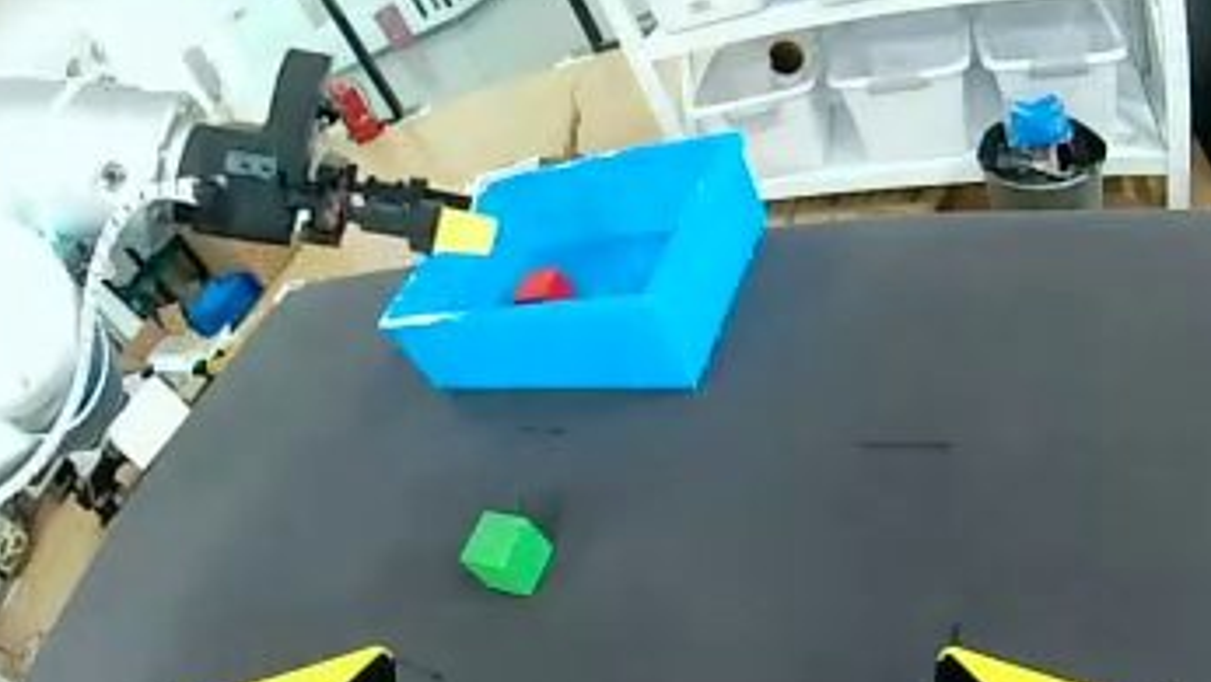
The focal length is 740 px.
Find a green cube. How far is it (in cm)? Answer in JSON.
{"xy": [509, 550], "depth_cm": 35.0}
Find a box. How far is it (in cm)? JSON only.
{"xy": [645, 330], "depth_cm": 38.9}
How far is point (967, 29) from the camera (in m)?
1.375
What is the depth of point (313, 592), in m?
0.426
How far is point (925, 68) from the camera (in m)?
1.351
